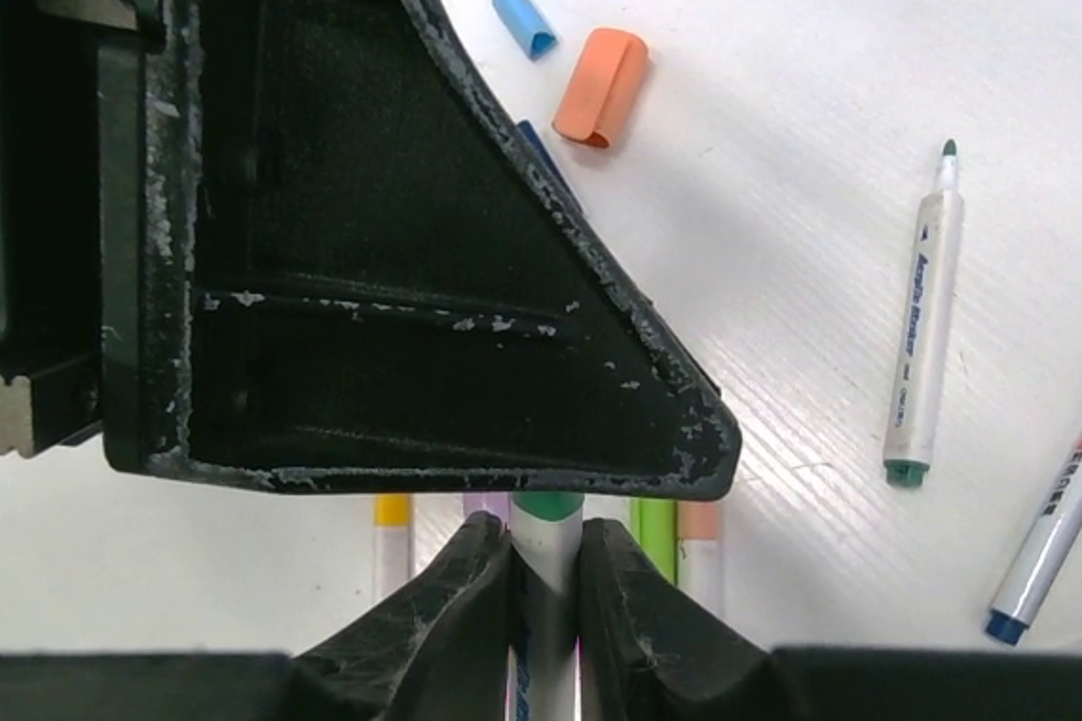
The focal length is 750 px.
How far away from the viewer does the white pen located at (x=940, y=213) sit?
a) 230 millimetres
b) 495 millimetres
a
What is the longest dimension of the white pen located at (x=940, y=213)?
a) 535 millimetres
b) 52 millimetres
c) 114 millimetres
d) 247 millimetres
c
